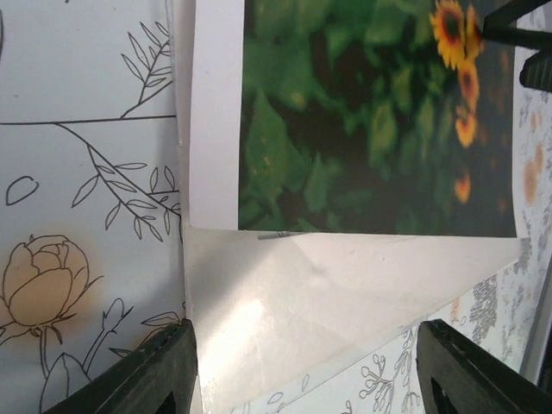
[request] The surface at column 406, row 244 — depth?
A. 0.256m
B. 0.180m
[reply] B. 0.180m
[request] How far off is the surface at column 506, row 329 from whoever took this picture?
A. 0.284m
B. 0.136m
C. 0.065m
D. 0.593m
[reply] A. 0.284m
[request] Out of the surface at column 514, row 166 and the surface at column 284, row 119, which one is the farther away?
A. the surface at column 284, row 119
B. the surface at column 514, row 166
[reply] B. the surface at column 514, row 166
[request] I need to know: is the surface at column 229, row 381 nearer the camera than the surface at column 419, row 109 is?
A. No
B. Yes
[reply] B. Yes
